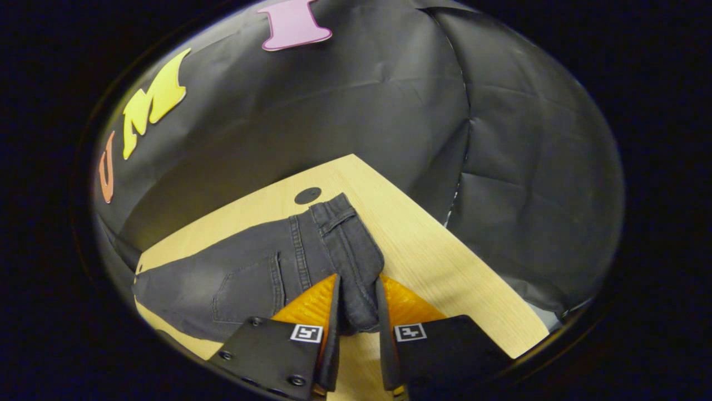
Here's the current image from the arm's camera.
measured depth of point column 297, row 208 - 0.289 m
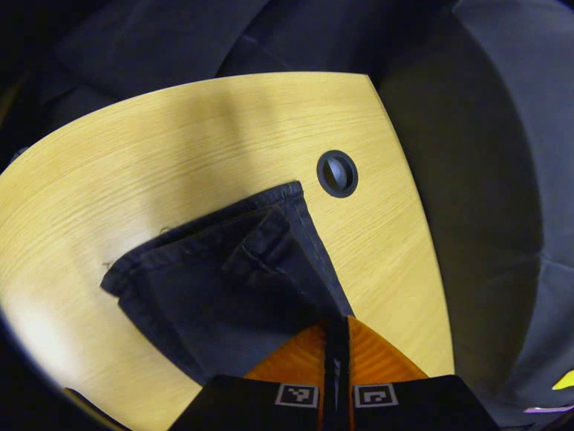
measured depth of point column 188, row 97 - 0.180 m
